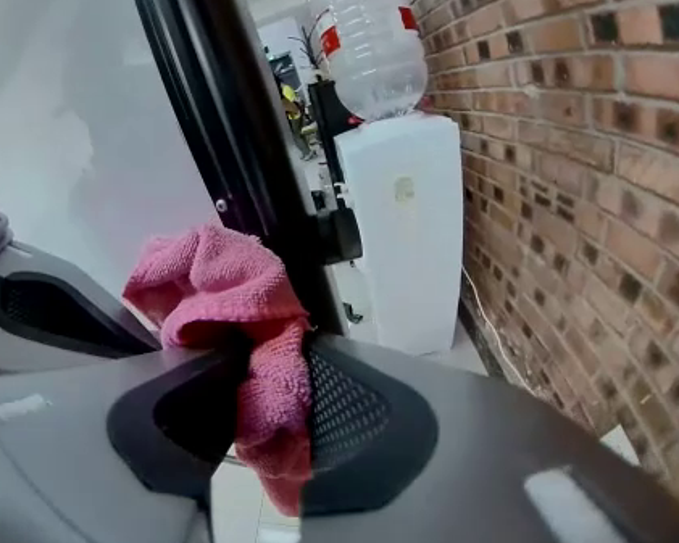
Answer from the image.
Which is at a greater distance from the camera, the point at (255, 0) or the point at (121, 340)? Reply in plain English.
=> Of the pair the point at (255, 0) and the point at (121, 340), the one farther out is the point at (255, 0).
Camera distance of the point at (108, 311)? Reply in plain English.
=> The camera sees the point at (108, 311) at a depth of 9.4 centimetres.
What depth would a depth sensor at the camera report for the point at (281, 5)? Reply in plain English.
=> The range from the camera to the point at (281, 5) is 185.5 centimetres.
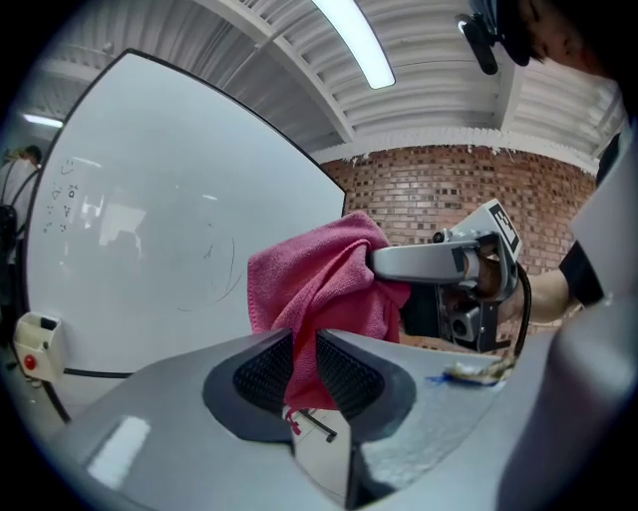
Which is at a greater distance from the camera, the point at (362, 200) or the point at (332, 185)? Reply in plain English.
=> Of the pair the point at (362, 200) and the point at (332, 185), the one farther out is the point at (362, 200).
Camera distance of the point at (398, 138)? Reply in plain English.
=> The camera sees the point at (398, 138) at a depth of 117.0 centimetres.
What depth would a depth sensor at the camera report for the point at (372, 125)? Reply in plain English.
=> The range from the camera to the point at (372, 125) is 134.0 centimetres.
